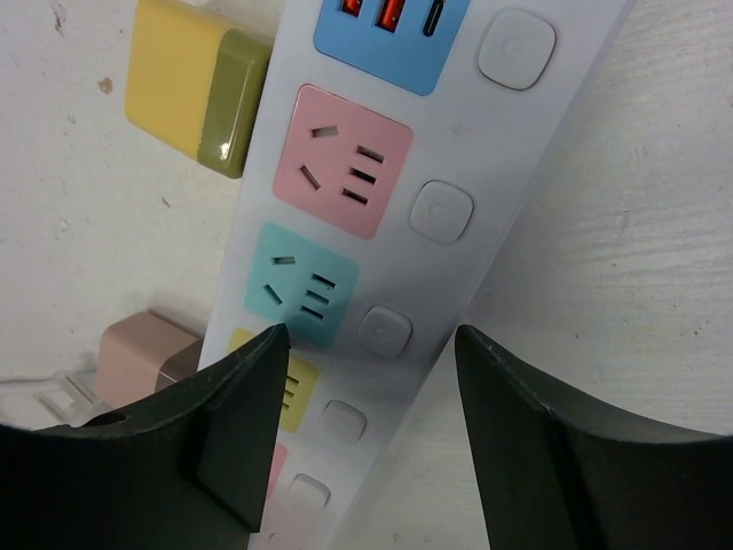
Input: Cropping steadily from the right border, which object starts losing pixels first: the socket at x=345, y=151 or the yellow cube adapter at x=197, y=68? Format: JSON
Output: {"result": "the socket"}
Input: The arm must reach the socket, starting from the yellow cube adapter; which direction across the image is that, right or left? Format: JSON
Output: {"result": "right"}
